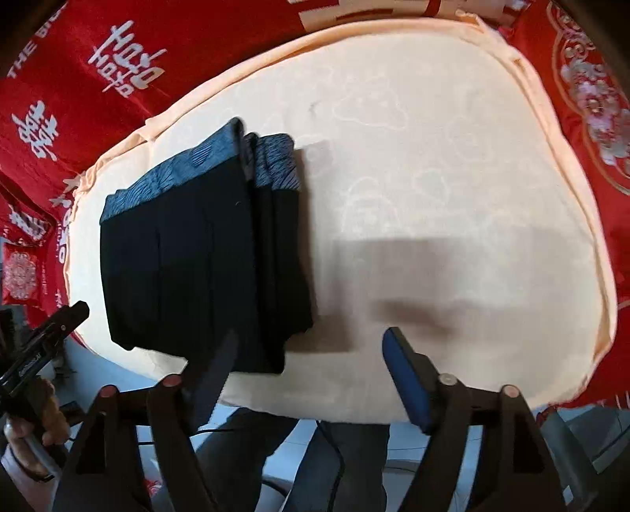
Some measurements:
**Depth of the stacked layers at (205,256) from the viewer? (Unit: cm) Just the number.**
15.7

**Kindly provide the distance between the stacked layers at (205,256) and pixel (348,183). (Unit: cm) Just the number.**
12.8

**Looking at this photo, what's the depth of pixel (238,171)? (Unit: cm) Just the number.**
14.0

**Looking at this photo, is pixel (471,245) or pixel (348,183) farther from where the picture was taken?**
pixel (348,183)

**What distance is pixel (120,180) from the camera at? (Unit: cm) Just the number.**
36.2

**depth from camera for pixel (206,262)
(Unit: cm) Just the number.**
15.7

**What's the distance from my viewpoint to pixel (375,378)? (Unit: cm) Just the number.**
18.5

